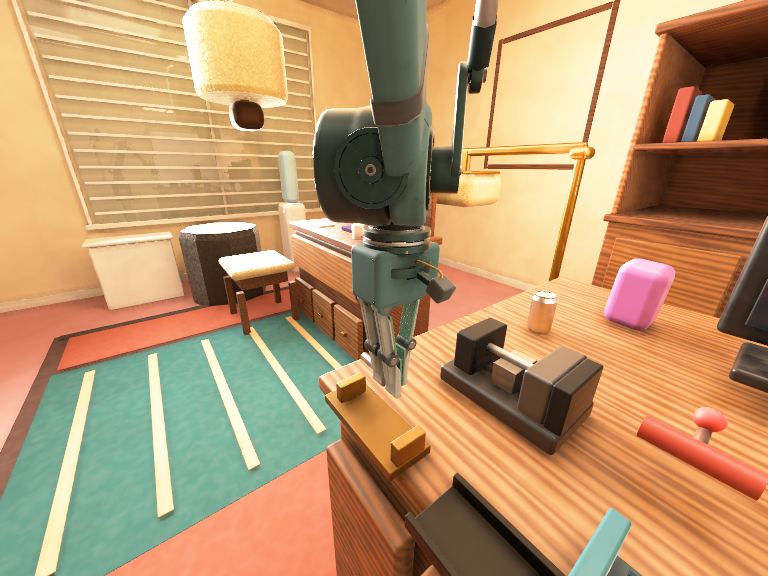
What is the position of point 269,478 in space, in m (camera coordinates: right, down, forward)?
(-0.482, 0.802, 1.283)

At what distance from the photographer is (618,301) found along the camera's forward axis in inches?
36.69

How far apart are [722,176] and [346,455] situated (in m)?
2.779

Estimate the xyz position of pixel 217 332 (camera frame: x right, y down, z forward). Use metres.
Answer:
(-1.313, 0.351, 2.403)

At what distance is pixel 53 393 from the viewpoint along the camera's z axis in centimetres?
174.7

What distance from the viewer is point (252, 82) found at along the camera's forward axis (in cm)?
231.1

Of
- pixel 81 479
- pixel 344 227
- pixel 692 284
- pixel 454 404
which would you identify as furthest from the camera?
pixel 344 227

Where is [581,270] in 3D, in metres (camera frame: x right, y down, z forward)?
(1.877, -0.166, 2.895)

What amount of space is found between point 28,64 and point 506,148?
377.9 centimetres

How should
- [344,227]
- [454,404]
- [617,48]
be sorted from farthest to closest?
[617,48], [344,227], [454,404]

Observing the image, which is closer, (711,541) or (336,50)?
(711,541)

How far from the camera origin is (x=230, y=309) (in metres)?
2.673

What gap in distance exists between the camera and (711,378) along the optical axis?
2.355ft

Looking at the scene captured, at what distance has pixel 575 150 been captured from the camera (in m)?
1.486

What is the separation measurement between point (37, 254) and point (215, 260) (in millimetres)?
1687

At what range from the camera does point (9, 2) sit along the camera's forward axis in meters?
2.320

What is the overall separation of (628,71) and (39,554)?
164.35 inches

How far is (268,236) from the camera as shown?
13.148ft

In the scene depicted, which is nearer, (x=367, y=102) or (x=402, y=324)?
(x=402, y=324)

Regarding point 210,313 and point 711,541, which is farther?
point 210,313

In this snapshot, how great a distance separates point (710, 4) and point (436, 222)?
2.810m

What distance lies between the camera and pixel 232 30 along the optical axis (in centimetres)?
216.2

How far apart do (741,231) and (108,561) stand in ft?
9.056
